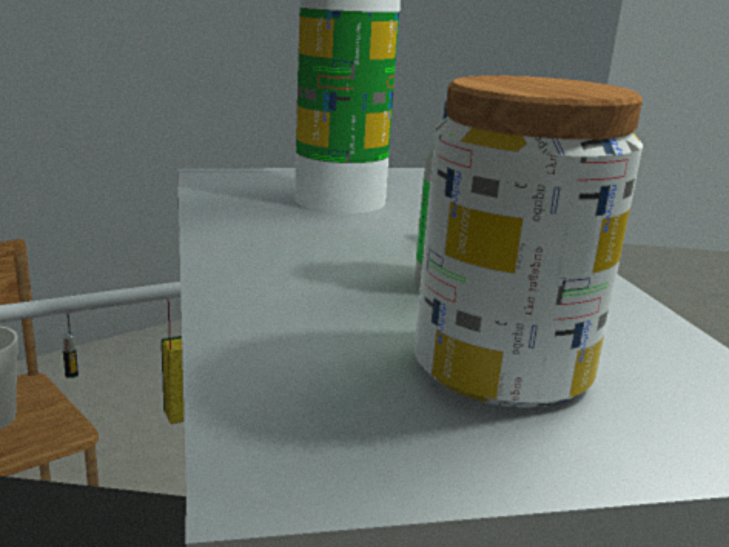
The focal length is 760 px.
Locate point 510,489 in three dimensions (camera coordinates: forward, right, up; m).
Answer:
(0.280, 0.053, -0.079)

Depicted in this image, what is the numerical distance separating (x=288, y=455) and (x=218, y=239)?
0.267 meters

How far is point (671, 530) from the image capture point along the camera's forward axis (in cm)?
28.5

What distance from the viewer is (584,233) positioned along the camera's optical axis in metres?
0.306

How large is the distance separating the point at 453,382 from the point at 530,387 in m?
0.033

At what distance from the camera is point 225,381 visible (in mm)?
341

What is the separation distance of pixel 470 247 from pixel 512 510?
0.346 feet

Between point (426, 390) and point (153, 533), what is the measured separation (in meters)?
0.891

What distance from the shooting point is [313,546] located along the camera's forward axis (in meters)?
0.251

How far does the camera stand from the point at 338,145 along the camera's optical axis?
58.9 centimetres

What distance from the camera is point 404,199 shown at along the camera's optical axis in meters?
0.659

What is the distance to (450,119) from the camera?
32.5cm

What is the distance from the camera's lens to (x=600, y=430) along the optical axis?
32.3 centimetres

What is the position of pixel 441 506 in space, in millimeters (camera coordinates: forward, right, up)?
(267, 27, -82)
